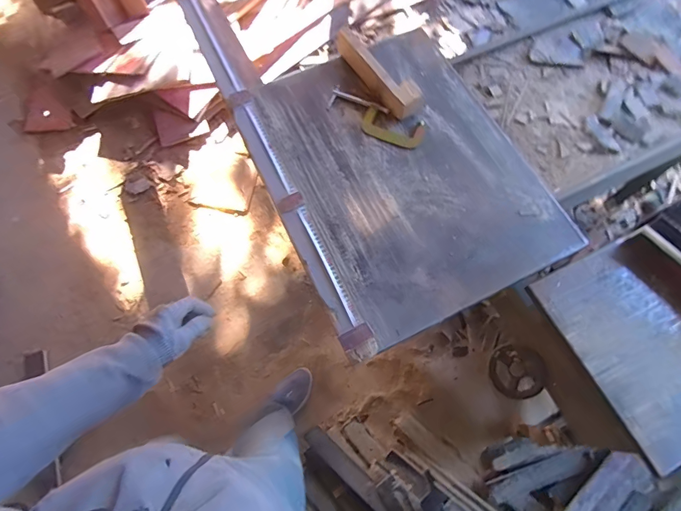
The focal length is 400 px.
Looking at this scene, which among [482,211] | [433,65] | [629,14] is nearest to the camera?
[482,211]

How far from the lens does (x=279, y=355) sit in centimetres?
147.2

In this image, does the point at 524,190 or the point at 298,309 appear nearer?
the point at 524,190

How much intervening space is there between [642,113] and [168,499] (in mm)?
1299

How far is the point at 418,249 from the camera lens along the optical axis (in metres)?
0.83

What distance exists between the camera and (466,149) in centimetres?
92.6

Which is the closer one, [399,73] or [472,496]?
[399,73]

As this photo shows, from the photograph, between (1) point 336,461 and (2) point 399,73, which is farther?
(1) point 336,461

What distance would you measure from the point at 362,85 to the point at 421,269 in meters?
0.47

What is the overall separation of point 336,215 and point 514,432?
895 mm

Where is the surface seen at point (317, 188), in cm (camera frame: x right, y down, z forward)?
(-5.1, -14.9, 88.7)

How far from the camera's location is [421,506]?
121.2cm

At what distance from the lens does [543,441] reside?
1016 mm

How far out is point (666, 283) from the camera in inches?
31.86

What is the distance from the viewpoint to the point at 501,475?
1.26 m

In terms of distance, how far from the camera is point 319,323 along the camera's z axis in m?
1.49

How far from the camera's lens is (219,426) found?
134.9 cm

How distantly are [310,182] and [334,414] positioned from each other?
84.5 cm

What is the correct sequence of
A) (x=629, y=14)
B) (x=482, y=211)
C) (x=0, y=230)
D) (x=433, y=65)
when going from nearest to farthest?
(x=482, y=211) < (x=433, y=65) < (x=629, y=14) < (x=0, y=230)

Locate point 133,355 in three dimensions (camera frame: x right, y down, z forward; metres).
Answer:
(-0.273, 0.132, 0.523)

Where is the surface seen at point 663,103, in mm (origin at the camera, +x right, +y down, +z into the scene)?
(857, -402, 1049)

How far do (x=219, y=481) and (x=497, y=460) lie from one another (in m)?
1.11

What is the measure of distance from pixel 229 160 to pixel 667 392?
1.61 metres
